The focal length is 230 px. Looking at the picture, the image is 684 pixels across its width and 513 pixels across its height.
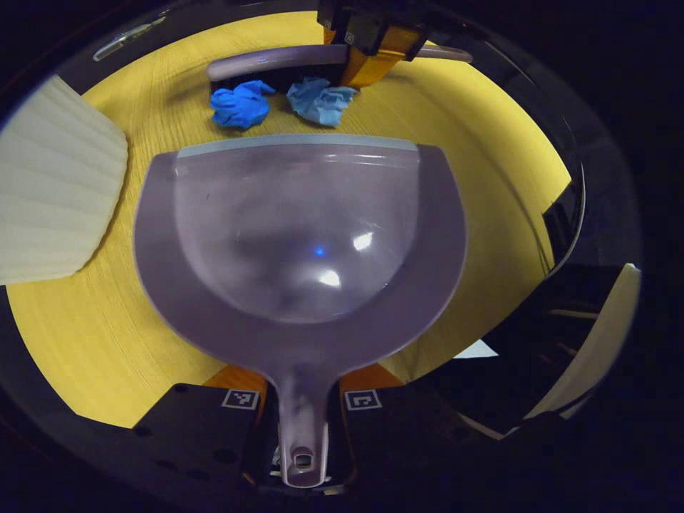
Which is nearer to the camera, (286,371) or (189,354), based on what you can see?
(286,371)

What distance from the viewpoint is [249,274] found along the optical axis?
141mm

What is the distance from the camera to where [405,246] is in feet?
0.520

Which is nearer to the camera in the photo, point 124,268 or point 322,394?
point 322,394

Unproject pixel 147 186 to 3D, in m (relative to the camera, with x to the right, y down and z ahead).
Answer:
(-0.130, -0.057, 0.106)

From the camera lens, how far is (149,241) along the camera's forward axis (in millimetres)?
104

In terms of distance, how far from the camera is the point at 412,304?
130 millimetres

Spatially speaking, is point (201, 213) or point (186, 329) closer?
point (186, 329)

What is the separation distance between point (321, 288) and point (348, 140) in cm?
12.0

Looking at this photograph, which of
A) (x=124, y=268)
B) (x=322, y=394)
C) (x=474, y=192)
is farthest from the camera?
(x=474, y=192)

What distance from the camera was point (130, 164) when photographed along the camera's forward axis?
0.449ft

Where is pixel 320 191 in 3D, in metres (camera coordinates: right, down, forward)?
(-0.013, -0.051, 0.151)

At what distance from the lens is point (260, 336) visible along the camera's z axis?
119mm

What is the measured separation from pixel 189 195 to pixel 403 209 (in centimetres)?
15.7

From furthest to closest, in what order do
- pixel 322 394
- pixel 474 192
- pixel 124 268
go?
pixel 474 192 > pixel 124 268 > pixel 322 394

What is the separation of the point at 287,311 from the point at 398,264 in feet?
0.275

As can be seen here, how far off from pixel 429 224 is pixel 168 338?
0.759 feet

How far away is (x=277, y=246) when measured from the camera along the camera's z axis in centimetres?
14.6

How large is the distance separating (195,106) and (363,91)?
180 mm

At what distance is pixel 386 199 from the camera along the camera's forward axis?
15.9 cm

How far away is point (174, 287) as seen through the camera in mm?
109

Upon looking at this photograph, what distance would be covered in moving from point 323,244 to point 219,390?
116mm

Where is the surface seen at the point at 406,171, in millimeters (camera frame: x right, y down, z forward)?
(52, -73, 160)
